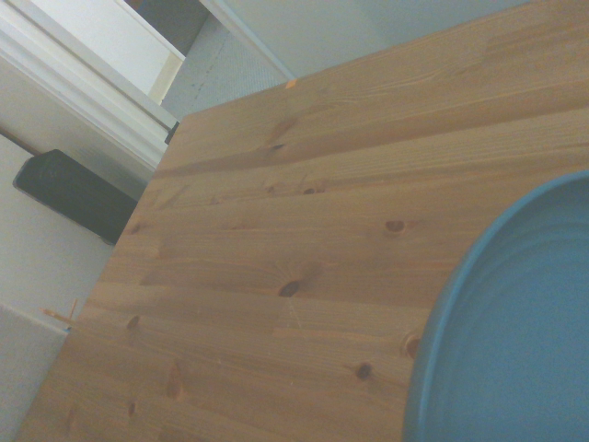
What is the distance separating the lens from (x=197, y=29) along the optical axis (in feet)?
12.527

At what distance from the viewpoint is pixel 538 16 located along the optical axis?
0.587 m

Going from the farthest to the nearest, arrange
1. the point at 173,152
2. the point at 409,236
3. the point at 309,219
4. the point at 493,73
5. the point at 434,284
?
1. the point at 173,152
2. the point at 309,219
3. the point at 493,73
4. the point at 409,236
5. the point at 434,284

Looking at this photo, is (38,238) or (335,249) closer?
(335,249)

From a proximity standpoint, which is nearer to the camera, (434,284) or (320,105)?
(434,284)

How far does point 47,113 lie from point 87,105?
0.587ft

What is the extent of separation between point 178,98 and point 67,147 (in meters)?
1.237

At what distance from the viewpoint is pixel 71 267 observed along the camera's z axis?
93.82 inches

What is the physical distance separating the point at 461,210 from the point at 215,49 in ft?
10.381

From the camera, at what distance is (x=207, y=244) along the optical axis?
2.584 ft

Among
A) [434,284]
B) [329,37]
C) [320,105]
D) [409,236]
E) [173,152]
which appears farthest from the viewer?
[329,37]

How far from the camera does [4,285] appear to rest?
7.064 ft

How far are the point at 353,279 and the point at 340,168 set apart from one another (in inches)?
6.51

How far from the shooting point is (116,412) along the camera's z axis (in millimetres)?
714

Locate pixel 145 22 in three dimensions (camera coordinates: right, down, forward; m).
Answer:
(-0.908, -1.204, 3.416)

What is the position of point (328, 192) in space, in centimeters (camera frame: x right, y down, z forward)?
(3.9, -3.3, 66.7)

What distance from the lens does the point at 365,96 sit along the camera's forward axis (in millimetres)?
721

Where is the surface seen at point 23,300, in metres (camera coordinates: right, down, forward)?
(-1.061, 0.313, 2.196)

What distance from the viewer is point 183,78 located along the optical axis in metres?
3.524

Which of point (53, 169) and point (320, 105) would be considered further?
point (53, 169)

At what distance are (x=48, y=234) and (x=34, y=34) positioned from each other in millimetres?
806

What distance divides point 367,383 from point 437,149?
0.823 feet

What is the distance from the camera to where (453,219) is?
0.520m
